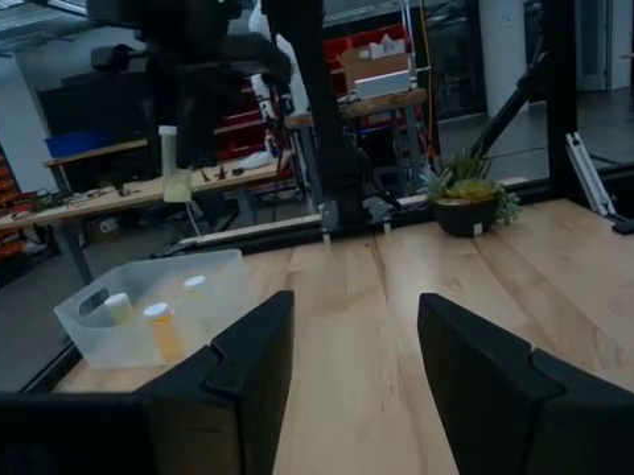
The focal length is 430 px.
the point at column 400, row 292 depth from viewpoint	53.2 centimeters
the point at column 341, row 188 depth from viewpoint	75.3 centimeters
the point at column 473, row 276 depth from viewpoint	53.2 centimeters
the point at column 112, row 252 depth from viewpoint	364.3 centimeters
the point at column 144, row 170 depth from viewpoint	325.1 centimeters
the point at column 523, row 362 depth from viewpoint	6.8 centimeters
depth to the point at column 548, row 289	46.6 centimeters
